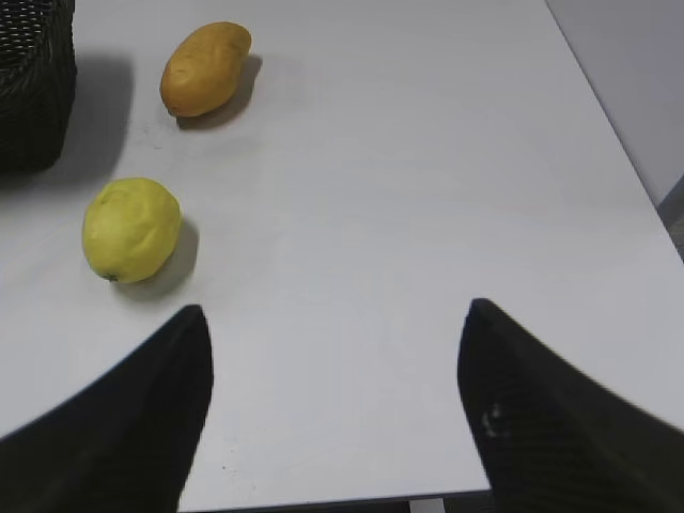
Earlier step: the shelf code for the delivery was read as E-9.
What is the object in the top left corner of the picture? A dark woven basket
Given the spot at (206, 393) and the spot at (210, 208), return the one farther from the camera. The spot at (210, 208) is farther.
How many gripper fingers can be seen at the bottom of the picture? Two
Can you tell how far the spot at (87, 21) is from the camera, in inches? I'd estimate 22.1 in.
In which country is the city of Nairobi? Kenya
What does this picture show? A white table with a yellow-green fruit, an orange-brown fruit and part of a dark basket, seen past the dark fingers of a gripper.
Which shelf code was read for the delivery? The shelf code was E-9.
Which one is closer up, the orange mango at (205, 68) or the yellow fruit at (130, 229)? It's the yellow fruit.
